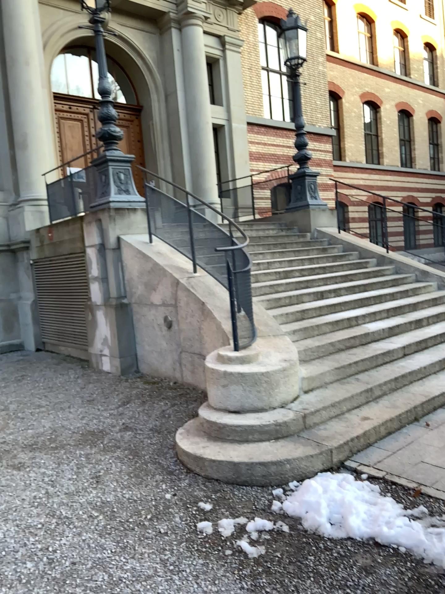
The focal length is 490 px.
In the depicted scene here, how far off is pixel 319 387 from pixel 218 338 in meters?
1.13

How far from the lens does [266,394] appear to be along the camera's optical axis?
4016 millimetres

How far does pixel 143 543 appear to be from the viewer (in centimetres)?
279

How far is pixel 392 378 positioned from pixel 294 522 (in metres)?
2.25

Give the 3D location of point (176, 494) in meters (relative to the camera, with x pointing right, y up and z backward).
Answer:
(-0.30, -1.36, -3.30)

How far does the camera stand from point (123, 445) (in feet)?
13.5

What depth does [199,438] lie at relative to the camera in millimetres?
3818

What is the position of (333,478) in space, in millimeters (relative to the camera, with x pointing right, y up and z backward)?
(746, -1245, -3285)

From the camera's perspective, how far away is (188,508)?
3.12m

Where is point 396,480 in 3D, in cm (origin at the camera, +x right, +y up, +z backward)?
(115, -125, -326)

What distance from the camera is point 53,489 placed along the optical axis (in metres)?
3.44

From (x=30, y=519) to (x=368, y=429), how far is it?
250 centimetres

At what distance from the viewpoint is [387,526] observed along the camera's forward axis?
2738 mm

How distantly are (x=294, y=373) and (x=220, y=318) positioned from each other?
39.7 inches

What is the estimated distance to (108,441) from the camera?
4.23 m

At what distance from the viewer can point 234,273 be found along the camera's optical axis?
4230mm

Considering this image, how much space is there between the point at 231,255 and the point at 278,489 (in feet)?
6.27
